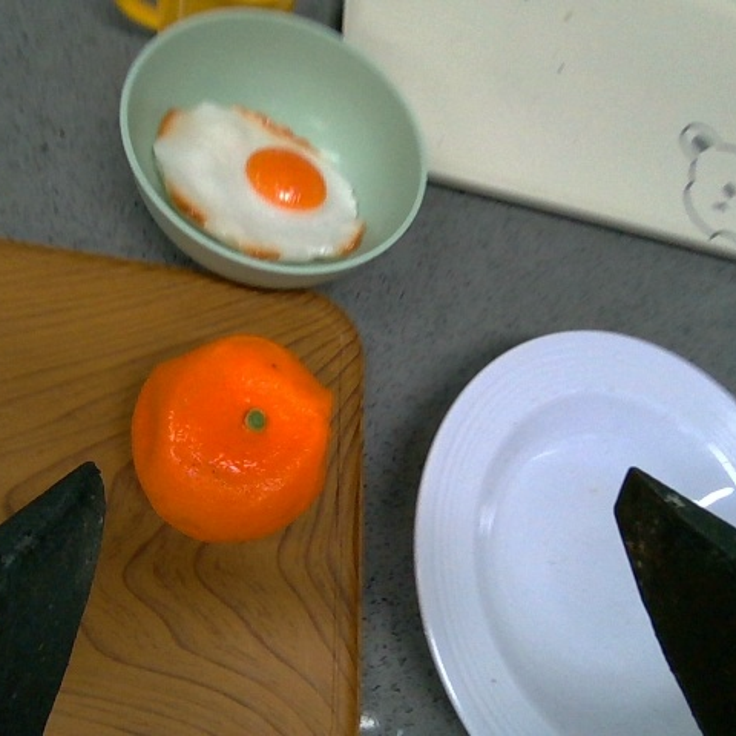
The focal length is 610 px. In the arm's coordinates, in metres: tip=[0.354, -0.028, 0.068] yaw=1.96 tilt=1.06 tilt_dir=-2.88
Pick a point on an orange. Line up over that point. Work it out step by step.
Orange: pixel (232, 439)
Where the gripper would land: (221, 619)
Gap right in the picture ≈ -0.010 m
Gap up in the picture ≈ 0.045 m
Picture right, in the arm's axes = (cos(yaw), sin(yaw)) = (cos(1.96), sin(1.96)) = (-0.379, 0.925)
Picture up, in the arm's axes = (-sin(yaw), cos(yaw)) = (-0.925, -0.379)
Move = gap right × picture right + gap up × picture up = -0.010 × (-0.379, 0.925) + 0.045 × (-0.925, -0.379) = (-0.038, -0.026) m
Target = tip + move = (0.354, -0.028) + (-0.038, -0.026) = (0.316, -0.054) m
Distance to move = √((-0.038)² + (-0.026)²) = 0.046 m
Lined up before the move (within 0.02 m)? 0.046 ≥ 0.02, so no
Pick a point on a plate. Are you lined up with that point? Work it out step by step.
Plate: pixel (531, 522)
Where the gripper would land: (221, 619)
Gap right in the picture ≈ 0.144 m
Gap up in the picture ≈ 0.051 m
Picture right, in the arm's axes = (cos(yaw), sin(yaw)) = (cos(1.96), sin(1.96)) = (-0.379, 0.925)
Picture up, in the arm's axes = (-sin(yaw), cos(yaw)) = (-0.925, -0.379)
Move = gap right × picture right + gap up × picture up = 0.144 × (-0.379, 0.925) + 0.051 × (-0.925, -0.379) = (-0.102, 0.114) m
Target = tip + move = (0.354, -0.028) + (-0.102, 0.114) = (0.252, 0.086) m
Distance to move = √((-0.102)² + 0.114²) = 0.153 m
Lined up (within 0.02 m)? 0.153 ≥ 0.02, so no
